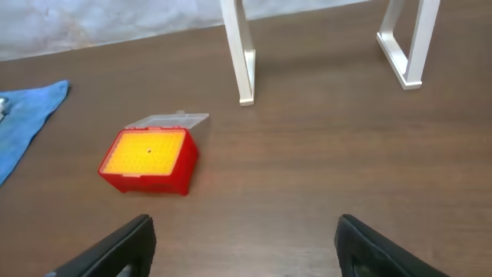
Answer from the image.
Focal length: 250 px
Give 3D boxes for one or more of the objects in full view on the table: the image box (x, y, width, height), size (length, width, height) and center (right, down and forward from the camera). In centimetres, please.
red pipette tip box: [98, 127, 101, 68], [12.2, 9.1, 5.9], [-14.2, 3.8, 39.0] cm

